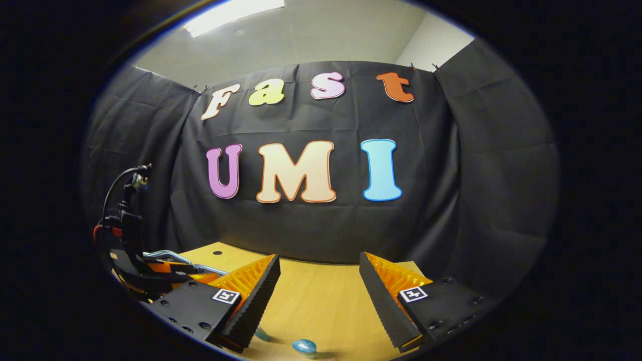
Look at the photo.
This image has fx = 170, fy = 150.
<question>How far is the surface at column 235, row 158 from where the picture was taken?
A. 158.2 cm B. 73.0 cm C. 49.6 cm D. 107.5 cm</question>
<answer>B.</answer>
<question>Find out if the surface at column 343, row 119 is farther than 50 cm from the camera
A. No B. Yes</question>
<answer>B.</answer>
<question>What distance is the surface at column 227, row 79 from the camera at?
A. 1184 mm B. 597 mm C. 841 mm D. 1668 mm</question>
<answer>C.</answer>
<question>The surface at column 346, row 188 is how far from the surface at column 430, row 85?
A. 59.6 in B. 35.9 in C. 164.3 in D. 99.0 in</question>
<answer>B.</answer>
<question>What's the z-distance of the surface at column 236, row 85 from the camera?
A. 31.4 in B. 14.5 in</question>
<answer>A.</answer>
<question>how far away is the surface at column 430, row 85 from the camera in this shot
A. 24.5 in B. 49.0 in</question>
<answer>A.</answer>
